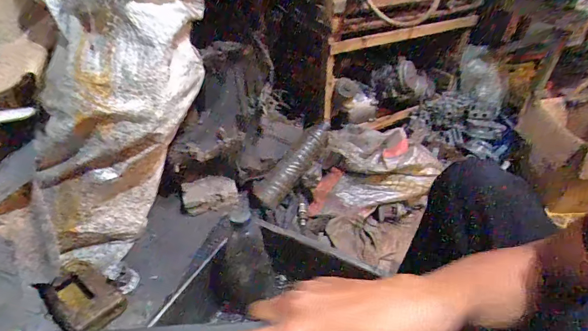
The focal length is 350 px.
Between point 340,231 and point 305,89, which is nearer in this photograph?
point 340,231

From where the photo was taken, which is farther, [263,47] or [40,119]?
[263,47]

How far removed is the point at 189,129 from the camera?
0.97m

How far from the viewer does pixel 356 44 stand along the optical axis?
40.63 inches

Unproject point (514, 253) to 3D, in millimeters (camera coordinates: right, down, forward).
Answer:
(226, 90, 355)

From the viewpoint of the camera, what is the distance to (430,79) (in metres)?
1.26

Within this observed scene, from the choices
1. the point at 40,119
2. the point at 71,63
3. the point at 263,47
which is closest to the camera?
the point at 71,63

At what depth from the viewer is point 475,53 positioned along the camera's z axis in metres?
1.28

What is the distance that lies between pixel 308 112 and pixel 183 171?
1.499ft

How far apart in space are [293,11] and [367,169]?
0.48 m

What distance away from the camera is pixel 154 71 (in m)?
0.68

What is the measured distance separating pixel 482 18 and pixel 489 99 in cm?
29.2

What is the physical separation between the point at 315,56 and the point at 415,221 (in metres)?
0.57

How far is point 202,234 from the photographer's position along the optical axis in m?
1.06

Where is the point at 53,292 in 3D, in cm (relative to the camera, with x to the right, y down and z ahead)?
(-54.4, 28.7, 78.4)

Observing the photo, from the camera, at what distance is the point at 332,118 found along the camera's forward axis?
120.4 centimetres

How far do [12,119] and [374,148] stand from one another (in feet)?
2.87

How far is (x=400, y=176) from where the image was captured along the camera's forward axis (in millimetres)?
1026

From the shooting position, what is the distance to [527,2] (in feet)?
4.45

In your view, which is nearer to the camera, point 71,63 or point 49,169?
point 71,63

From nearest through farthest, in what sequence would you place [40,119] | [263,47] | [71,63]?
1. [71,63]
2. [40,119]
3. [263,47]

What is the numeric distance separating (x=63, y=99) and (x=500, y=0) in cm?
143.5

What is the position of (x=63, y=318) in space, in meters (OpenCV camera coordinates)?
(-0.503, 0.334, 0.756)
